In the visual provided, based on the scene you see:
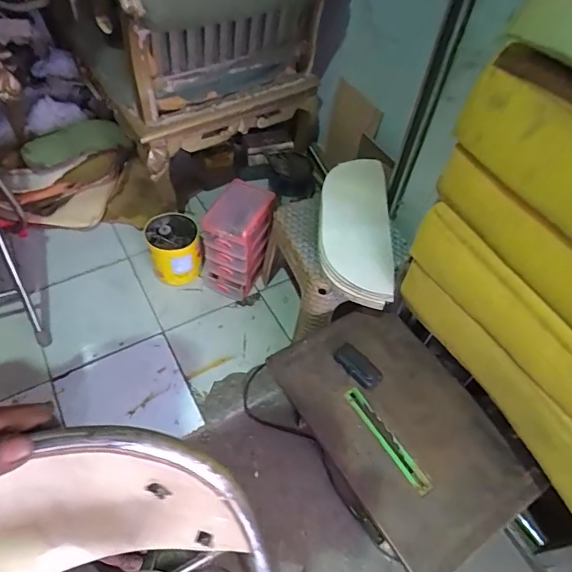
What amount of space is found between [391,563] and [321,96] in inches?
49.16

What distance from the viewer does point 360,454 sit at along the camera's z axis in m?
0.855

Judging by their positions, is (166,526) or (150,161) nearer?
(166,526)

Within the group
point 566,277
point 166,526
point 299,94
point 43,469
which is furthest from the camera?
point 299,94

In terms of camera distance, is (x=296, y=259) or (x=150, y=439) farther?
(x=296, y=259)

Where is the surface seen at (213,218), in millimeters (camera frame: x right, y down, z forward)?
(-194, -183, 1190)

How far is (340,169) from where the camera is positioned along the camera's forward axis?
1.166m

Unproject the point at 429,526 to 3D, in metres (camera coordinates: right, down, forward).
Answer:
(0.250, 0.419, 0.772)

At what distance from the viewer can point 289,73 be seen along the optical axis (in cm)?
130.4

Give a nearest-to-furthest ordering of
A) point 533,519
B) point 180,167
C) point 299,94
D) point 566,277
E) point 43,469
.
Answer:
1. point 43,469
2. point 566,277
3. point 533,519
4. point 299,94
5. point 180,167

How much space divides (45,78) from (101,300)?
94.1 cm

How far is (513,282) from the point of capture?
0.665 metres

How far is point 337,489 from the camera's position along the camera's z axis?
40.09 inches

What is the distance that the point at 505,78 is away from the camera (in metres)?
0.622

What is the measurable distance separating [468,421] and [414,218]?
1.545ft

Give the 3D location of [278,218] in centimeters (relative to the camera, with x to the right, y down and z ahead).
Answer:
(-1.8, -16.9, 111.2)

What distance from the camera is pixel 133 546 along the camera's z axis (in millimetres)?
393

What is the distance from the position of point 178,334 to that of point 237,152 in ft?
2.469

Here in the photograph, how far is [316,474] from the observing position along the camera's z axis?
1046mm

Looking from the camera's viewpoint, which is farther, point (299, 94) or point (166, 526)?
point (299, 94)

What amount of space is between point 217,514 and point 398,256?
842mm

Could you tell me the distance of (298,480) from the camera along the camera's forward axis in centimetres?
104.7

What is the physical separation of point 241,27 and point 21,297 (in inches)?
33.52
